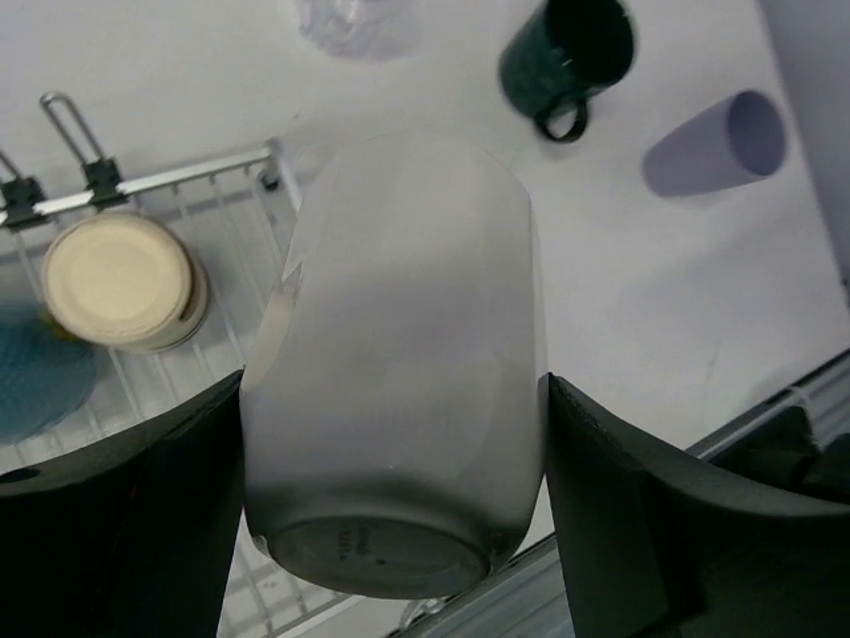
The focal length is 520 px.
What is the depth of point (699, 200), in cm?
54.9
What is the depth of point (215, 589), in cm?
11.6
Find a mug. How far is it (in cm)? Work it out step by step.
Pixel: (550, 80)
Endpoints: (523, 27), (606, 87)
Apparent size = √((606 - 523)² + (87 - 27)²) = 102 px
Physical size ≈ 8.2 cm
Depth = focal length × physical size / apparent size = 520 × 8.2 / 102 = 41.8 cm
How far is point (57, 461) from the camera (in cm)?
8.4
